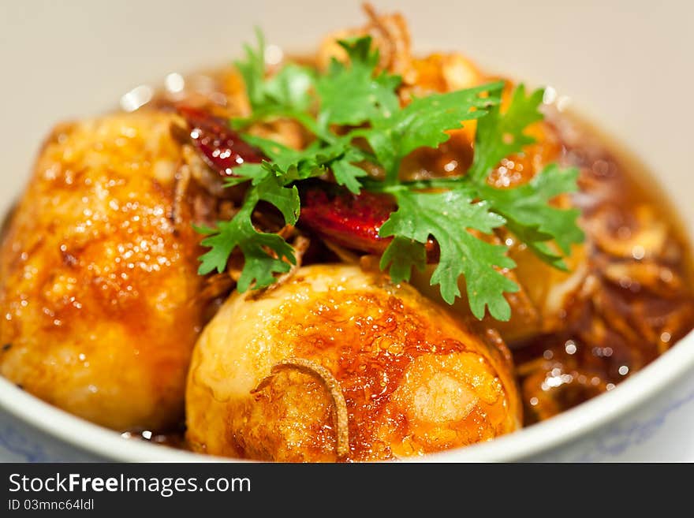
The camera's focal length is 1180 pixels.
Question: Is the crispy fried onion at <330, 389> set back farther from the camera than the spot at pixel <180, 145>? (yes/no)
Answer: no

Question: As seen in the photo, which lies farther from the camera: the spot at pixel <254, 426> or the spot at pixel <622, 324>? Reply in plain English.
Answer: The spot at pixel <622, 324> is further.

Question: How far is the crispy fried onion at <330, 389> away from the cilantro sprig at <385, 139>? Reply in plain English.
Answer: Around 4.6 cm, point to point.

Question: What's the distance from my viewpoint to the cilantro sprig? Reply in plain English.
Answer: It's roughly 18.5 cm from the lens.

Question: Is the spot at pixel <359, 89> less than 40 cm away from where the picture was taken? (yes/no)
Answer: yes

